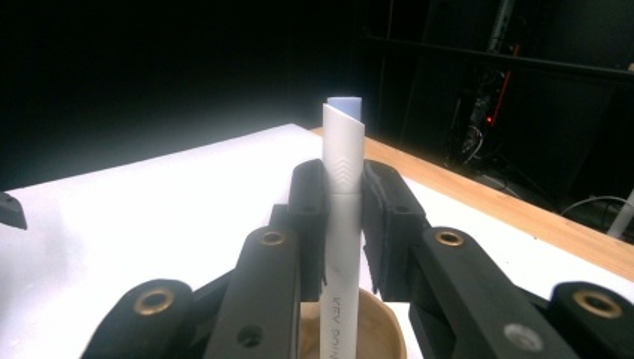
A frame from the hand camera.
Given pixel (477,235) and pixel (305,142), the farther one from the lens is pixel (305,142).
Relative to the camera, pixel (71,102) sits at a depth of 510 millimetres.
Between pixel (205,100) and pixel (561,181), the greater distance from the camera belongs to pixel (561,181).
